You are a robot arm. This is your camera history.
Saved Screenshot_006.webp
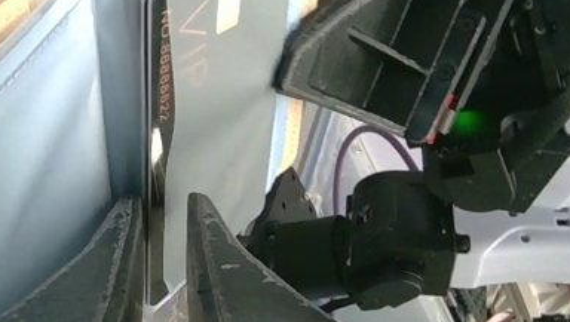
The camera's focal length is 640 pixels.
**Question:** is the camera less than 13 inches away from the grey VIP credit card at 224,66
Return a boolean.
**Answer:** true

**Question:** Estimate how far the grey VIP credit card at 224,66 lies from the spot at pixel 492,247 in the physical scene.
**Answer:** 13.6 inches

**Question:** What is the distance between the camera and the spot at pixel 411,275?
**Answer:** 17.7 inches

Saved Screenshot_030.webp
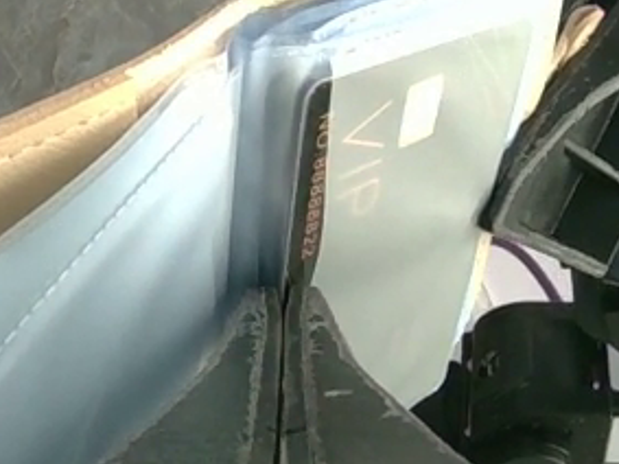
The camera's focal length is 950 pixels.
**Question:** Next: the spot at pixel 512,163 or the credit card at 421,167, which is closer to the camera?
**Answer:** the credit card at 421,167

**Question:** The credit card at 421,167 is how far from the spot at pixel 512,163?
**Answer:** 1.3 inches

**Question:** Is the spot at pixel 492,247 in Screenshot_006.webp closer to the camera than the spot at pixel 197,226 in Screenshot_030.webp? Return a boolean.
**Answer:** false

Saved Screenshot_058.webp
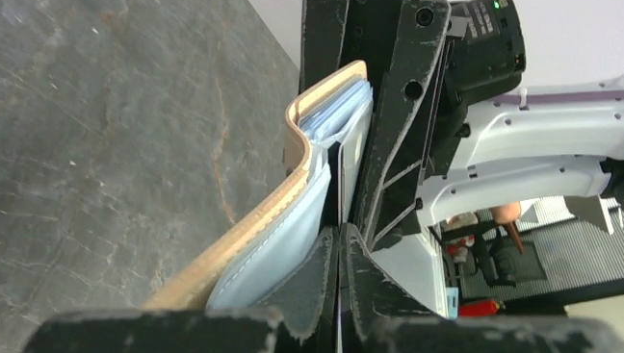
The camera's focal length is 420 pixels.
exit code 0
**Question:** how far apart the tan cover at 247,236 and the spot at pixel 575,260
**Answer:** 184.7 inches

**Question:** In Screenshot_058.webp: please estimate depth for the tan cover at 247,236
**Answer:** 4.0 inches

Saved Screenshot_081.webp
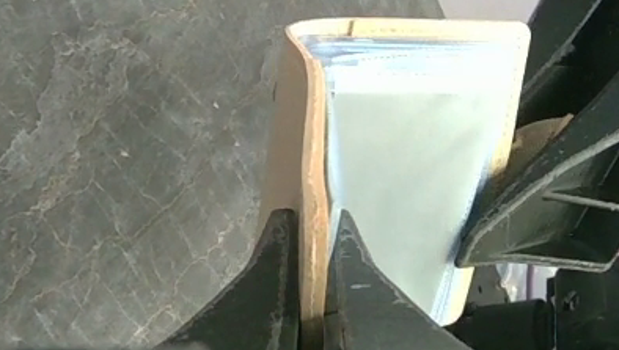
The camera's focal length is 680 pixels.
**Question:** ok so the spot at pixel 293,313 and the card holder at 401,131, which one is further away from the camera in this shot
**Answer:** the card holder at 401,131

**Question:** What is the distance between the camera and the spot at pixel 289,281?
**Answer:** 4.1 inches

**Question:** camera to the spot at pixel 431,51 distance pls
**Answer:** 6.5 inches

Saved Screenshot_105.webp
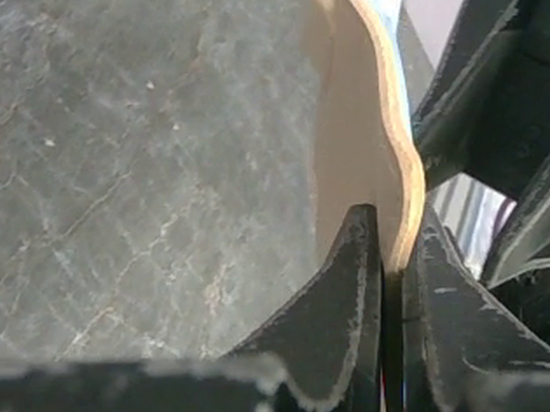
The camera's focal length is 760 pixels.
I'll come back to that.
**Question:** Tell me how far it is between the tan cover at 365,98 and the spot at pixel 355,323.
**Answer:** 2.3 inches

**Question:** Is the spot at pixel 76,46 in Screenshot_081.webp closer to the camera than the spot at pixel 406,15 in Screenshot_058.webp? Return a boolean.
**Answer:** false

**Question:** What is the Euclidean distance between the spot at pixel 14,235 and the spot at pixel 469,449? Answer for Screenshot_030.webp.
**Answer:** 16.0 inches

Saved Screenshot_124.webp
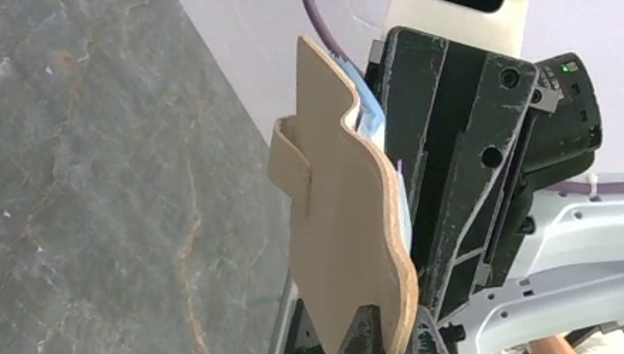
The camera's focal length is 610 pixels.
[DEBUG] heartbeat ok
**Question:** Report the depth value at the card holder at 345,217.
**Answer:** 6.2 inches

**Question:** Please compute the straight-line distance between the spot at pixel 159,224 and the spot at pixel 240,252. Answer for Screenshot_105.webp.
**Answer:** 2.3 inches

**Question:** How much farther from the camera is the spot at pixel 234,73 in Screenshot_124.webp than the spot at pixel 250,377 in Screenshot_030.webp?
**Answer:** 25.1 inches

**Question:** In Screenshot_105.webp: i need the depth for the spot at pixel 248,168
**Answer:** 16.8 inches

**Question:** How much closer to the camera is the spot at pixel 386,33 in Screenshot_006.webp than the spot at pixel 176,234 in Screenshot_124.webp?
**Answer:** 9.5 inches

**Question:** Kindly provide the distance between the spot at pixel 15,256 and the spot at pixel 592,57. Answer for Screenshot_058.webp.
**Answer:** 30.1 inches

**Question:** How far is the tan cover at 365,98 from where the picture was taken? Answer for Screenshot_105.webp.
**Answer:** 5.5 inches

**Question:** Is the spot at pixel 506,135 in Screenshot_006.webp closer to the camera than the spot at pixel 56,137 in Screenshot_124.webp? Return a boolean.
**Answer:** true

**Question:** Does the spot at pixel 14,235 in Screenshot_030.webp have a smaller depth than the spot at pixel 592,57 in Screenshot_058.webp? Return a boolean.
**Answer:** true

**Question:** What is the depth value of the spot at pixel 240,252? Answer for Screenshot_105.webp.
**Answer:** 15.8 inches

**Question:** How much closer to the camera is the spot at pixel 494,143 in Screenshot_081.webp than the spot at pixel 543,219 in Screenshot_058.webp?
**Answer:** 149.9 inches

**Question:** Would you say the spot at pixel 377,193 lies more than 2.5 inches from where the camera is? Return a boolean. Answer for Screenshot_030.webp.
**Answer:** true

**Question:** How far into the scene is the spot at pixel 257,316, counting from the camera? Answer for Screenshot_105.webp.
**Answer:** 15.7 inches

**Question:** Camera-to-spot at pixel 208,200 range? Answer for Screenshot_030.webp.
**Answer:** 4.9 inches

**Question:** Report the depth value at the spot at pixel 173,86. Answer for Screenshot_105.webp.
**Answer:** 15.3 inches

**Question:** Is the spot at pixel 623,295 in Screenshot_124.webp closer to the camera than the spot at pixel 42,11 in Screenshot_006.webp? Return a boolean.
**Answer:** false

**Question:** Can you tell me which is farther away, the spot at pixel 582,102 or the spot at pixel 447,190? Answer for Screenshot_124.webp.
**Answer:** the spot at pixel 582,102

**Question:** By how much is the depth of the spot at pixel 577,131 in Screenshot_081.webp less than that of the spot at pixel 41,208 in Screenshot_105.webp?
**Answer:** 4.1 inches

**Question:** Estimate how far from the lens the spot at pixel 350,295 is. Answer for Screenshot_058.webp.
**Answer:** 3.3 inches

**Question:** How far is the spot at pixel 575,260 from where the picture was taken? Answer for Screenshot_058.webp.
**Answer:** 153.6 inches

